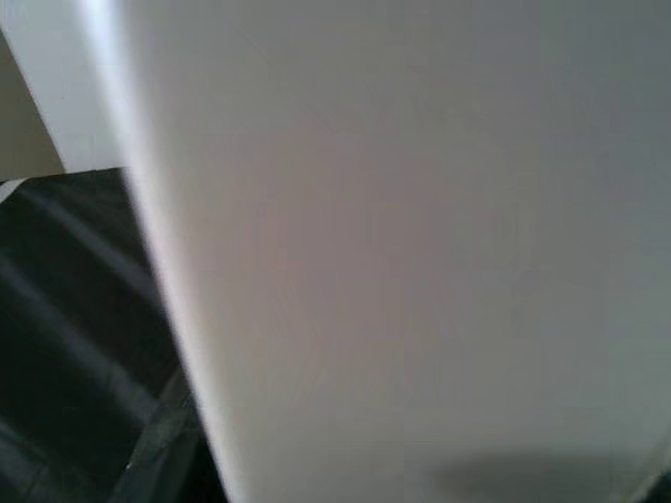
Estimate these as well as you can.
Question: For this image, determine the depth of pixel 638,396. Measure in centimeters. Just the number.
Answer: 5.9

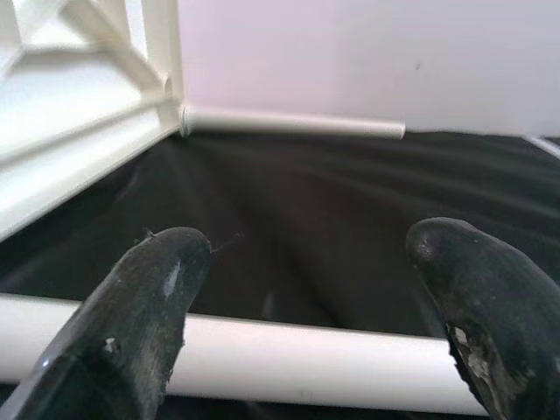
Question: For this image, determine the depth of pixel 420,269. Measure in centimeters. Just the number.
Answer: 9.1

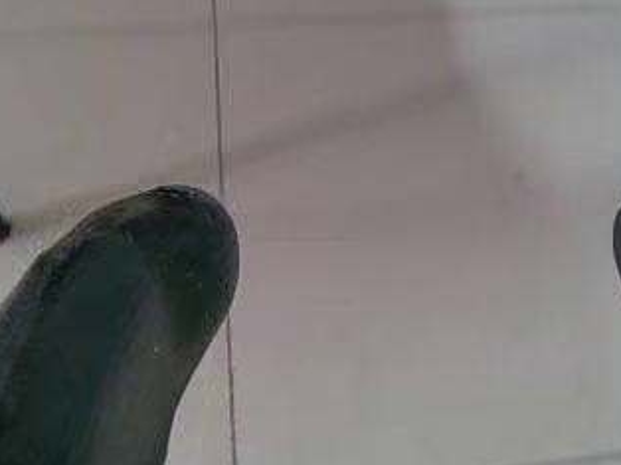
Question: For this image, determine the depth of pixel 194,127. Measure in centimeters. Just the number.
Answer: 90.6

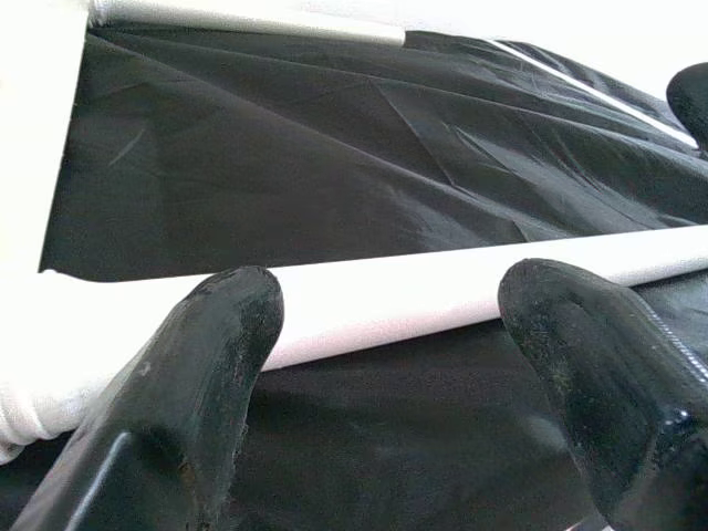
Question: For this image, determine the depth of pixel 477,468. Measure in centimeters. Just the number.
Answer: 16.9

